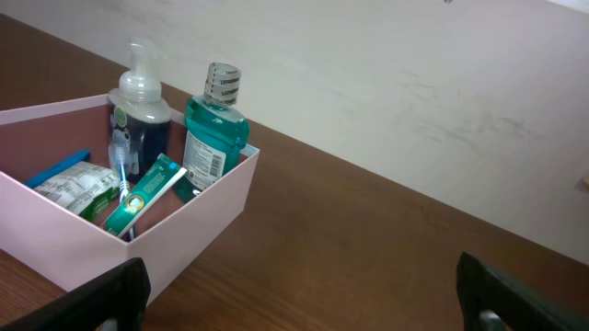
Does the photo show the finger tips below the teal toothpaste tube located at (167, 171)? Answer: Yes.
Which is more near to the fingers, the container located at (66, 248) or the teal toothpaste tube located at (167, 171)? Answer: Go with the container.
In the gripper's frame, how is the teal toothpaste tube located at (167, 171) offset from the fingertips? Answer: Shift 13.8 centimetres left, 7.1 centimetres down and 22.1 centimetres forward.
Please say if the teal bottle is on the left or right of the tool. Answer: Looks like left.
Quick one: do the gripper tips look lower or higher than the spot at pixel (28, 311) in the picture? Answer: In the picture, the gripper tips appear higher than the spot at pixel (28, 311).
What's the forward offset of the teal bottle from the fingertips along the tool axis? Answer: 21.4 centimetres in the pointing direction.
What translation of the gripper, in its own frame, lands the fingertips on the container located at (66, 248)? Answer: The TCP reaches the container located at (66, 248) after a tool-frame translation of 16.2 centimetres left, 7.2 centimetres down and 9.4 centimetres forward.
